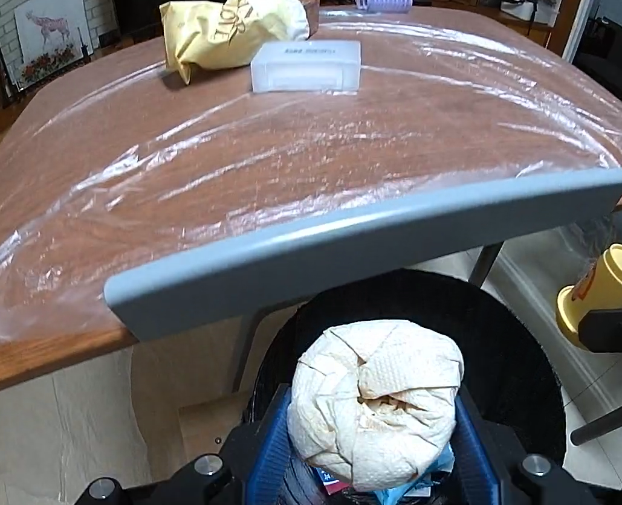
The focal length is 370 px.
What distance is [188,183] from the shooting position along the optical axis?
7.59 inches

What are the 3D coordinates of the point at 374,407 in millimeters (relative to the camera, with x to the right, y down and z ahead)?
(16, 42, 93)

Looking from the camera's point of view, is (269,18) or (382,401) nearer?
(382,401)

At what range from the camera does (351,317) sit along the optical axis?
1.006 feet

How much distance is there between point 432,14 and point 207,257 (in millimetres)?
529

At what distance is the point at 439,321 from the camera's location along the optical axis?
0.31 meters

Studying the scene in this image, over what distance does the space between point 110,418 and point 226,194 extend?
0.68m

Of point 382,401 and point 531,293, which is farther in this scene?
point 531,293

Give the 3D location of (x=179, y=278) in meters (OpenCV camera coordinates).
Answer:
(-0.049, 0.008, 0.132)

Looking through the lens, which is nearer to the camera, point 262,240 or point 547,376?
point 262,240

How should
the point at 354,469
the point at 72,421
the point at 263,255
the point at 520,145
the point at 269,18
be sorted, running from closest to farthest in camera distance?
1. the point at 354,469
2. the point at 263,255
3. the point at 520,145
4. the point at 269,18
5. the point at 72,421

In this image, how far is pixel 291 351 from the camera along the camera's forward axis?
28.0cm

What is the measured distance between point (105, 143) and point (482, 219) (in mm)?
253

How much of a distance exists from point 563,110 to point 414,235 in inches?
9.36

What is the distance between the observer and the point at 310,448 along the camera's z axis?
8.7 cm

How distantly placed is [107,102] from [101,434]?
637mm

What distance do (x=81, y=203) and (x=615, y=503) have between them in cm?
26.5

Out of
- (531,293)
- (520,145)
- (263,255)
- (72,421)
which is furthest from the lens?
(531,293)

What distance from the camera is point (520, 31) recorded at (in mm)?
1875

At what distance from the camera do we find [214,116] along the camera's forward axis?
0.786 ft

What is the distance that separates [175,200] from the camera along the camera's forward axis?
18.4 centimetres

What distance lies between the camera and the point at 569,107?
0.863 feet

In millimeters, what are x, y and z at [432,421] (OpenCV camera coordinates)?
(32, 45, 87)
